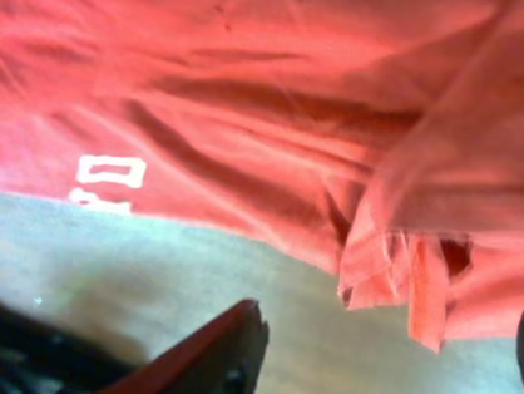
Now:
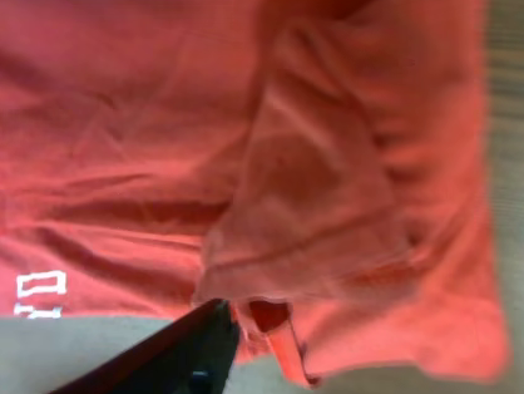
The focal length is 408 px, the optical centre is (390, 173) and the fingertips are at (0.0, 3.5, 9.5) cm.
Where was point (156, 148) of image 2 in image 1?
[348, 19]
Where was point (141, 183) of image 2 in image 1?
[293, 66]
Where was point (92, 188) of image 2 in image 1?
[224, 61]
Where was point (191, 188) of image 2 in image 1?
[360, 85]
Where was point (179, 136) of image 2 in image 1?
[388, 8]
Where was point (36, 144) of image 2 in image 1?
out of view
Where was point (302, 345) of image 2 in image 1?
[451, 301]
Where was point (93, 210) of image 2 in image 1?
[221, 89]
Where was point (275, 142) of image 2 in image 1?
out of view
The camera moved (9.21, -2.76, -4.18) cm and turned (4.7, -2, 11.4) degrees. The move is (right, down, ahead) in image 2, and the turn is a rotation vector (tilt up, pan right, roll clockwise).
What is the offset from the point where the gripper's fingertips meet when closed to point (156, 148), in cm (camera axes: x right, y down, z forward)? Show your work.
In image 1: (348, 19)
Lens distortion: small
With the camera's turn undone = (348, 19) rotated by (-4.7, 2, -11.4) degrees = (338, 66)
Shift in x = 338 − 156 = 182 px
Pixels from centre = 338 − 390 = -52 px
Depth = (focal length × move right − pixels from centre × move ahead) / shift = (408 × 9.21 − (-52) × (-4.18)) / 182 = (3757.68 − 217.36) / 182 = 3540.32 / 182 = 19.5 cm
Right of the camera = (x − centre x) × depth / focal length = (156 − 390) × 19.5 / 408 = -11.2 cm
Down from the camera = (y − centre y) × depth / focal length = (148 − 173) × 19.5 / 408 = -1.2 cm
From the fingertips = (right, down, depth) − fingertips = (-11.2, -1.2, 19.5) − (0.0, 3.5, 9.5) = (-11.2, -4.7, 10.0) cm
Between the fingers? no
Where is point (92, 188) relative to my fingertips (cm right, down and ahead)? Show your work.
In image 1: (224, 61)
Lens distortion: small
With the camera's turn undone = (224, 61) rotated by (-4.7, 2, -11.4) degrees = (228, 130)
Shift in x = 228 − 92 = 136 px
Pixels from centre = 228 − 390 = -162 px
Depth = (focal length × move right − pixels from centre × move ahead) / shift = (408 × 9.21 − (-162) × (-4.18)) / 136 = (3757.68 − 677.16) / 136 = 3080.52 / 136 = 22.7 cm
Right of the camera ≈ -16.8 cm
Down from the camera ≈ 0.9 cm
From the fingertips = (right, down, depth) − fingertips = (-16.8, 0.9, 22.7) − (0.0, 3.5, 9.5) = (-16.8, -2.6, 13.2) cm
Between the fingers? no
